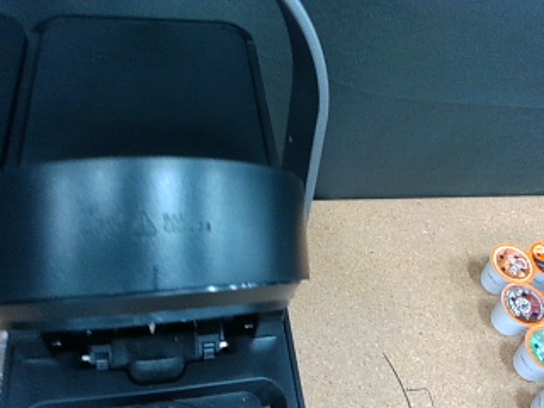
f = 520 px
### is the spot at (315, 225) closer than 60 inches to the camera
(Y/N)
Y

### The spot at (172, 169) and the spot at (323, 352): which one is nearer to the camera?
the spot at (172, 169)

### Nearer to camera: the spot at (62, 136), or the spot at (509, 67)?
the spot at (62, 136)

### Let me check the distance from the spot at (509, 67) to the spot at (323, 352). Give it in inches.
roughly 12.4 inches

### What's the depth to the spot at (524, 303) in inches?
roughly 21.4 inches

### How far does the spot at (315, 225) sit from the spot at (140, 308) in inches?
roughly 19.2 inches

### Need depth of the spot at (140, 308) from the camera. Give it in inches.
roughly 5.1 inches

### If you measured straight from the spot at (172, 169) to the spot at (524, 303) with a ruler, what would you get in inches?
roughly 20.1 inches

